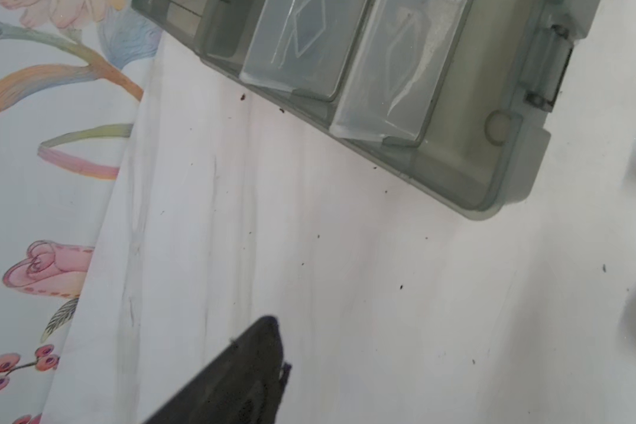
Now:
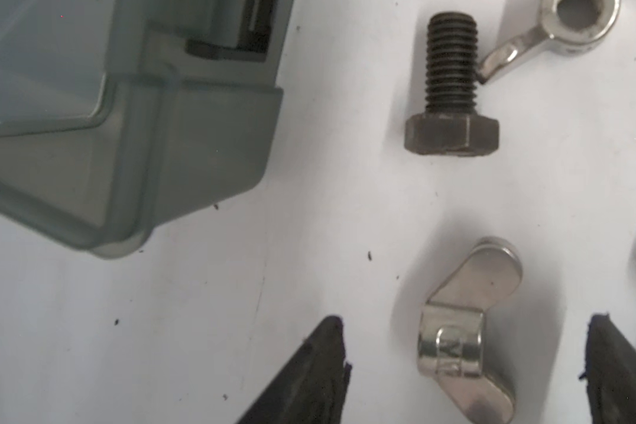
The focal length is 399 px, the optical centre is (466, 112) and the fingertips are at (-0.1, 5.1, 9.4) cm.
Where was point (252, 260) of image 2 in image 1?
[506, 258]
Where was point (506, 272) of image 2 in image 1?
out of view
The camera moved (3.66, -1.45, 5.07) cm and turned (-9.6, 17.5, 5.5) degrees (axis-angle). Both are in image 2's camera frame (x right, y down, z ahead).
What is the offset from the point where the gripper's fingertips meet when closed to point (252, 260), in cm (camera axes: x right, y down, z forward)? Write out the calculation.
In image 1: (506, 258)
Lens distortion: small
Corrected for the turn = (506, 258) rotated by (9.6, -17.5, -5.5) degrees = (394, 188)
Parallax in x = 394 - 252 = 142 px
Pixels from centre = 394 - 466 = -72 px
Depth = (focal length * move right - pixels from centre * move ahead) / parallax = (399 * 3.66 - (-72) * 5.07) / 142 = (1460.34 - (-365.04)) / 142 = 1825.38 / 142 = 12.9 cm
Right of the camera: about -7.0 cm
Down from the camera: about 4.5 cm
From the fingertips = (right, down, depth) - fingertips = (-7.0, 4.5, 12.9) - (-0.1, 5.1, 9.4) = (-6.9, -0.6, 3.5) cm
If I closed now, would that point be between the fingertips? no
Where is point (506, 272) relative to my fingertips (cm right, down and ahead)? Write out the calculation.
In image 1: out of view, so can't triangulate
Depth: about 10.4 cm
Right of the camera: about 1.0 cm
Down from the camera: about 3.9 cm
From the fingertips = (right, down, depth) - fingertips = (1.0, 3.9, 10.4) - (-0.1, 5.1, 9.4) = (1.1, -1.2, 1.0) cm
If I closed now, would that point be between the fingertips? maybe
